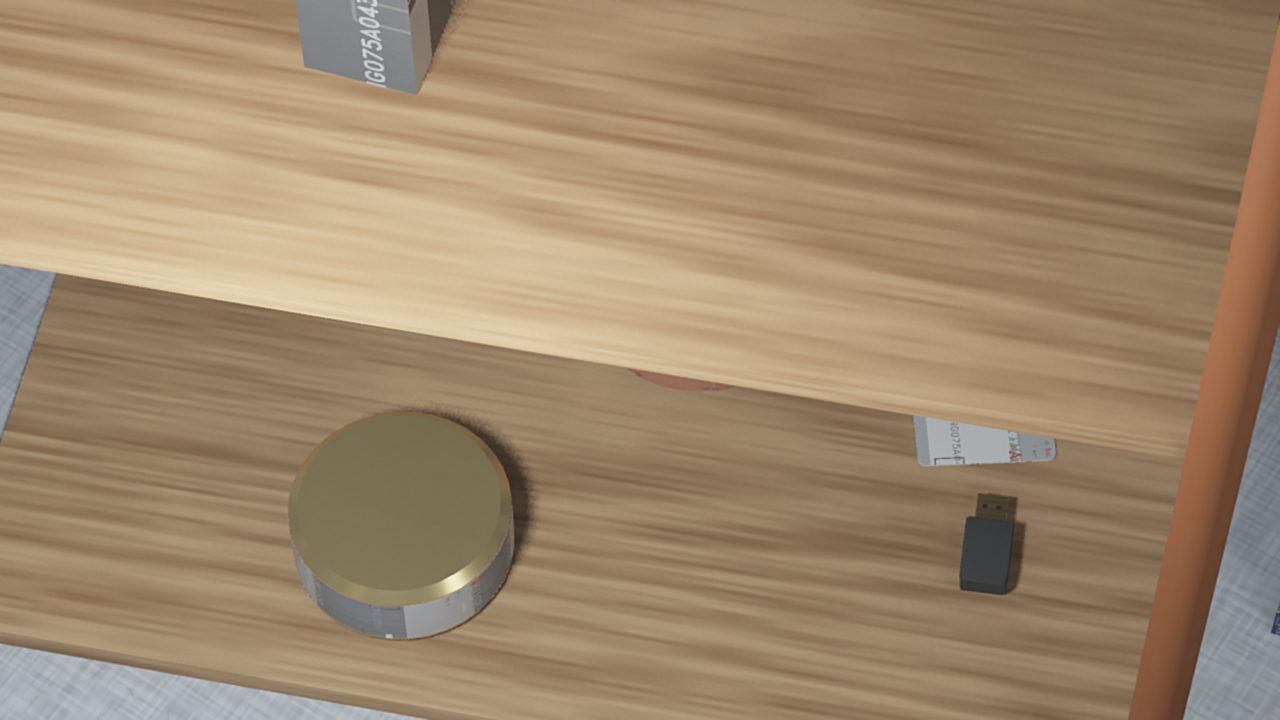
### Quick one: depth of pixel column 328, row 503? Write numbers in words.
one hundred forty-six centimetres

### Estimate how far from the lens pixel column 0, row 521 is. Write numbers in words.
one hundred fifty centimetres

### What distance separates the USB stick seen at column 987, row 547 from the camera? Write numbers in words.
one hundred forty-eight centimetres

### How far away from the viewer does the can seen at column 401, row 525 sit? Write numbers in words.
one hundred forty-six centimetres

